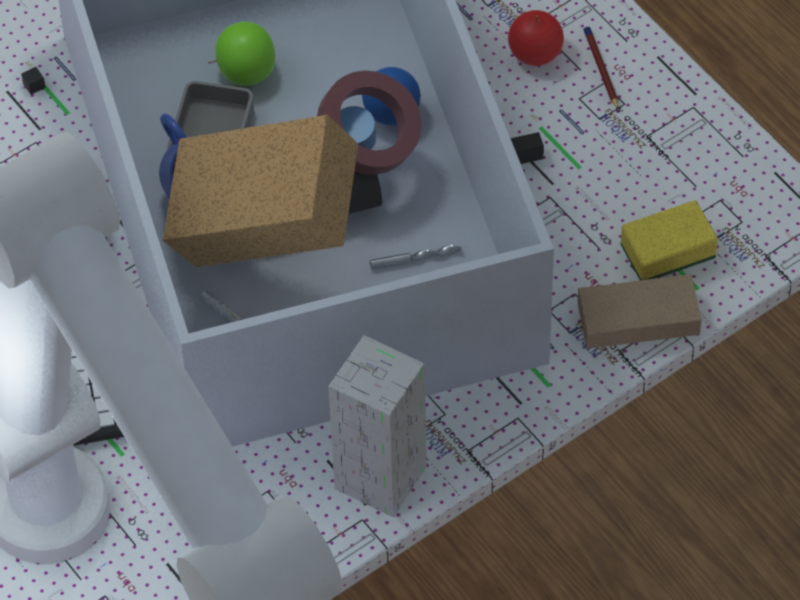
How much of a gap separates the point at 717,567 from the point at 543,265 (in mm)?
1053

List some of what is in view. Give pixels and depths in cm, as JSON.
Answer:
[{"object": "pen", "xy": [601, 66], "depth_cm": 396.2}]

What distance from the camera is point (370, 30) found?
4004mm

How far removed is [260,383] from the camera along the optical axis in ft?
11.836

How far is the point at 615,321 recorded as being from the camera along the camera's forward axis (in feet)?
12.269

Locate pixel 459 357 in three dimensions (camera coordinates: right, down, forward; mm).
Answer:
(64, 62, 3681)

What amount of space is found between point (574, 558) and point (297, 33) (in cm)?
91.2

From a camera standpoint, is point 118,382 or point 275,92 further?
point 275,92

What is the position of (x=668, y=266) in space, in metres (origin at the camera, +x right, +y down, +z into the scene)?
(0.297, -0.037, 3.794)

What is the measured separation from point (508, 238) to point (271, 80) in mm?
396

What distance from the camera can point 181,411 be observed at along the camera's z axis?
9.786ft

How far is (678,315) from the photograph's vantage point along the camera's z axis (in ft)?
12.280

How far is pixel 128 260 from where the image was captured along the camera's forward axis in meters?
3.831

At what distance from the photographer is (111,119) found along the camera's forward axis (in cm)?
366.6

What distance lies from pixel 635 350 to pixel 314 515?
15.92 inches

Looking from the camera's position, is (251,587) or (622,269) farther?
(622,269)

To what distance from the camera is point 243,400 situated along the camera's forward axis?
362.5 cm

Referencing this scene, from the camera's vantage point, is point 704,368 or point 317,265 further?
point 704,368
